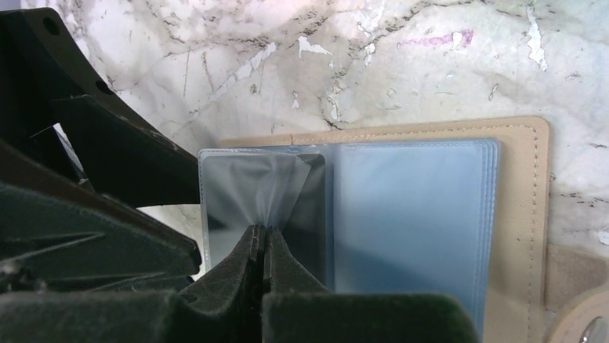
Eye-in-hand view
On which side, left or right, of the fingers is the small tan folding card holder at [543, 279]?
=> Right
